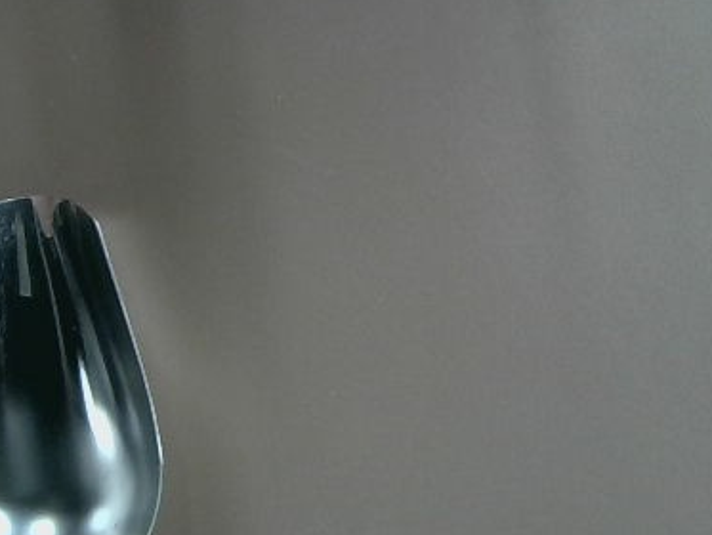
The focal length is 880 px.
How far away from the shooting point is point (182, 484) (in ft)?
1.108

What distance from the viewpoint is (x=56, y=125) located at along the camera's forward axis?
0.327 meters

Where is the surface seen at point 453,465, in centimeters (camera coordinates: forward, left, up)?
(34.1, -3.6, -7.4)

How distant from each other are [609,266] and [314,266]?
0.363 ft

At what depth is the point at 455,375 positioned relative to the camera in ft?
1.111

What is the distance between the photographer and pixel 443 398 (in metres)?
0.339

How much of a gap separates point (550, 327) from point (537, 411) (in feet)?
0.105

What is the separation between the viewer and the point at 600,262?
33.8 cm

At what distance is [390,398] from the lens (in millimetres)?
338

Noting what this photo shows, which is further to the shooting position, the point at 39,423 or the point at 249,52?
the point at 249,52

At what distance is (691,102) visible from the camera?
335 mm

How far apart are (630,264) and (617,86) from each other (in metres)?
0.067

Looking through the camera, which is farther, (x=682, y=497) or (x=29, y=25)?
(x=682, y=497)

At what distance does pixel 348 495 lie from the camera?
34.0 centimetres

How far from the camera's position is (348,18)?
0.328m

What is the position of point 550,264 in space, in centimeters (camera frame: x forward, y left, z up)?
(33.7, -7.3, 0.1)

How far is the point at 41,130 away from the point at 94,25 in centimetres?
4.5

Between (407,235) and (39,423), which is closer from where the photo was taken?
(39,423)

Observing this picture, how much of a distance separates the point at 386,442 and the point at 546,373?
6.6 cm

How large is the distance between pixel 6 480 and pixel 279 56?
18.1 cm

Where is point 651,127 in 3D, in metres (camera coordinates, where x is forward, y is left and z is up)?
(0.335, -0.110, 0.053)
